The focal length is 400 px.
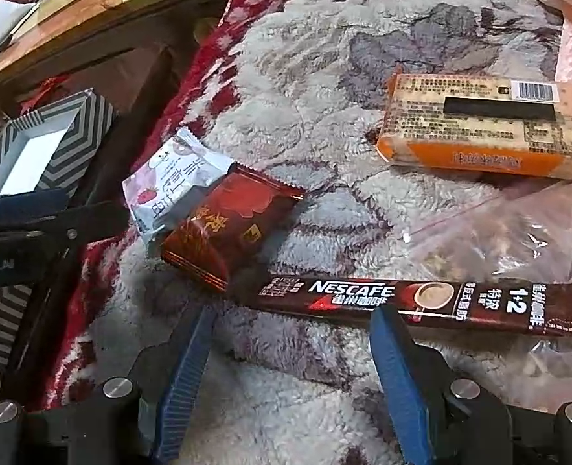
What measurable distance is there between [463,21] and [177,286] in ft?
0.842

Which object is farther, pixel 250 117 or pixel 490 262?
pixel 250 117

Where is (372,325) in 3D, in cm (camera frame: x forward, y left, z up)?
(11.7, -2.6, -2.8)

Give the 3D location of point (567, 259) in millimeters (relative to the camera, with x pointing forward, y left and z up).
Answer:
(124, -107, -11)

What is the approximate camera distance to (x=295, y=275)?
0.620 ft

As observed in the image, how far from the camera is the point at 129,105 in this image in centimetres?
33.5

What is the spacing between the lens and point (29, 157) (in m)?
0.402

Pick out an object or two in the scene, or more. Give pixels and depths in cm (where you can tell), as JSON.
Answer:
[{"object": "clear bag", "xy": [508, 235]}, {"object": "red packet", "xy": [229, 227], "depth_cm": 19.2}, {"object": "Nescafe stick", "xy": [423, 305], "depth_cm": 13.5}, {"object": "orange box", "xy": [484, 125], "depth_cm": 17.1}, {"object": "white packet", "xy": [171, 183], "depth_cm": 23.8}]

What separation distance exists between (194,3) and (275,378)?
528 mm

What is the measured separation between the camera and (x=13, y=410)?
0.065 meters

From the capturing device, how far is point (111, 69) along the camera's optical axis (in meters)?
0.394

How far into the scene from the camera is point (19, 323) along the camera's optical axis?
25.8 cm

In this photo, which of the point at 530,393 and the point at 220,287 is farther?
the point at 220,287

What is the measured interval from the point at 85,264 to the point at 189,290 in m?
0.126

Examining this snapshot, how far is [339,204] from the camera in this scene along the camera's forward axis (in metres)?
0.207

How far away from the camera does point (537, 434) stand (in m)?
0.065

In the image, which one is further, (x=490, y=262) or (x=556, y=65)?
(x=556, y=65)

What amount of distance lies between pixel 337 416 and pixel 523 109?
0.558 feet
